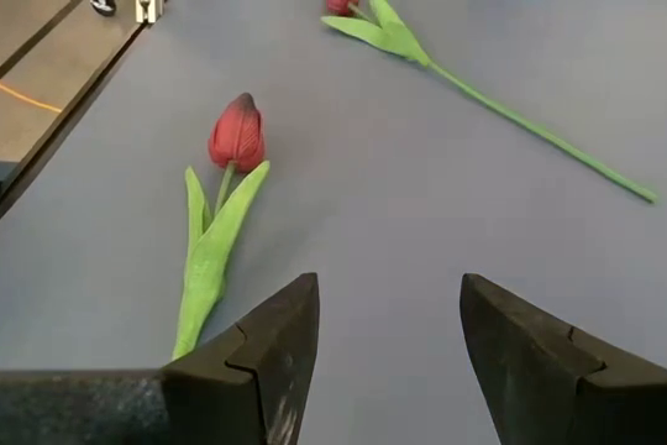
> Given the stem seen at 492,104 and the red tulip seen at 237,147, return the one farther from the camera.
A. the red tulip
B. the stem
B. the stem
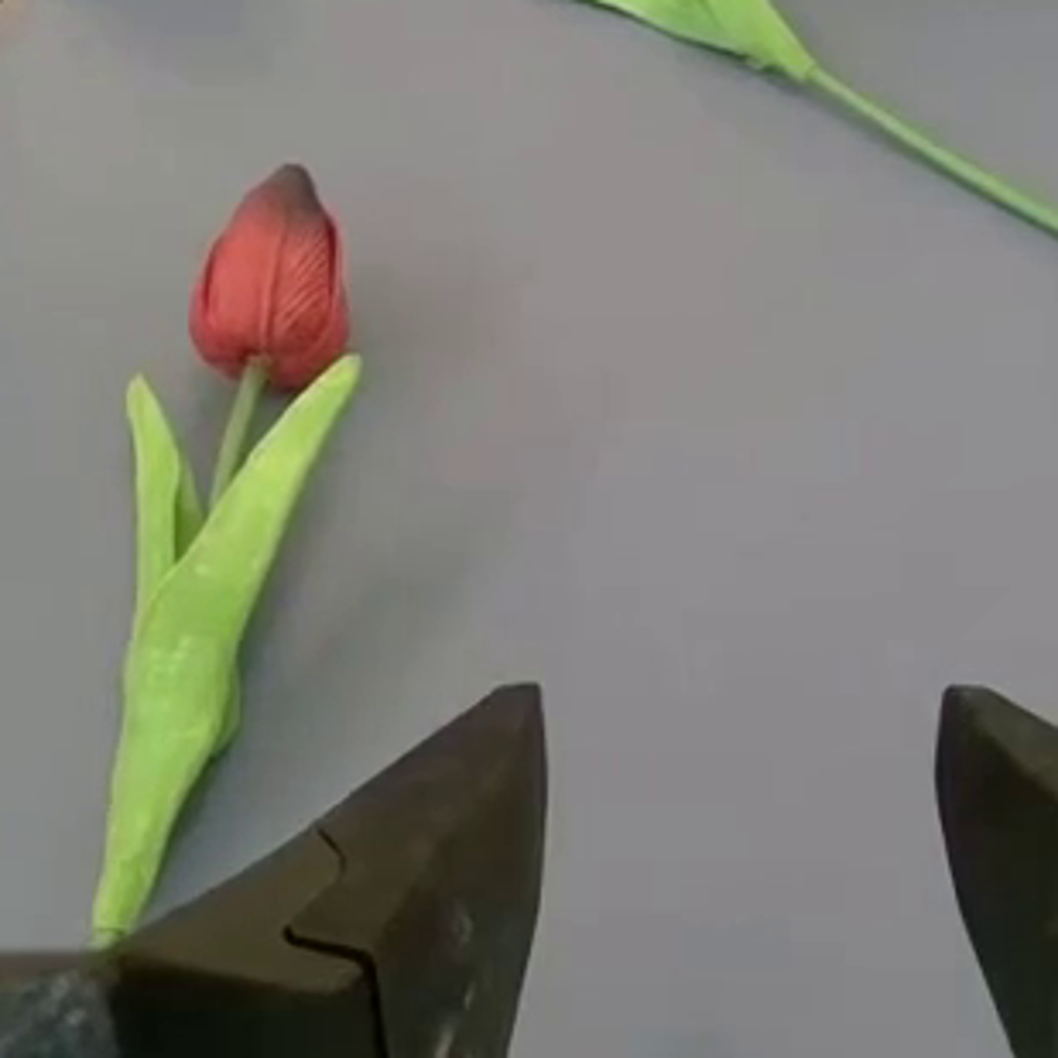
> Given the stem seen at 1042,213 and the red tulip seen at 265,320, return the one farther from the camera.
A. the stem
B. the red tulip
A. the stem
